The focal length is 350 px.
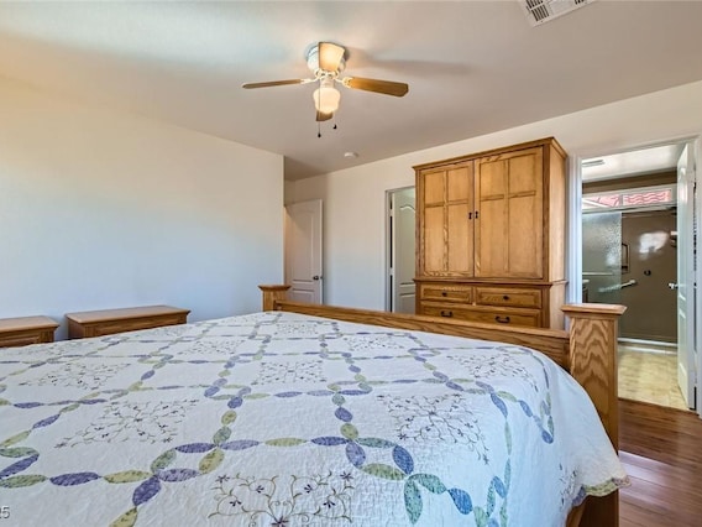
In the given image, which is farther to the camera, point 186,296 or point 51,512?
point 186,296

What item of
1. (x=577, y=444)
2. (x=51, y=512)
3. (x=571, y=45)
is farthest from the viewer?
(x=571, y=45)

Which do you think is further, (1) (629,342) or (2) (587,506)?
(1) (629,342)

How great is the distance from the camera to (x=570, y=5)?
177 centimetres

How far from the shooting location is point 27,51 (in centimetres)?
204

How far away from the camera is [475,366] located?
116 centimetres

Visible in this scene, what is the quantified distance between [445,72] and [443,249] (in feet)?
4.85

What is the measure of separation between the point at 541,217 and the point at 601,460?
6.38 feet

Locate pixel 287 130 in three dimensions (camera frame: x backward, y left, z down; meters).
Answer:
(-3.35, 0.62, -1.27)

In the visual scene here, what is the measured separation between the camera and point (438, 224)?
10.9 ft

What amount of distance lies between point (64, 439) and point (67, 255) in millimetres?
2573

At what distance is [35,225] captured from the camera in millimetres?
2484

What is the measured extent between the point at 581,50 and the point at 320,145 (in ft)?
7.77

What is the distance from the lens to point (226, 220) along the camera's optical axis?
3677mm

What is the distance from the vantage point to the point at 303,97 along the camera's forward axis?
2.65 m

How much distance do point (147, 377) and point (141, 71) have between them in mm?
2158

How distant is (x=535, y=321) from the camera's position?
110 inches

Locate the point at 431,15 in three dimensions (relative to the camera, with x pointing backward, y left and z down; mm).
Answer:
(-1821, -408, -1263)

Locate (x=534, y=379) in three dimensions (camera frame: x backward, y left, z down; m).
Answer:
(-1.13, -0.57, 0.36)

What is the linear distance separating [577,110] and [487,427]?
3.18m

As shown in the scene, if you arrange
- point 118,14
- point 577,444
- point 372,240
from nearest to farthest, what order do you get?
point 577,444, point 118,14, point 372,240

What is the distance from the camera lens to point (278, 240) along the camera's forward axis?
418cm
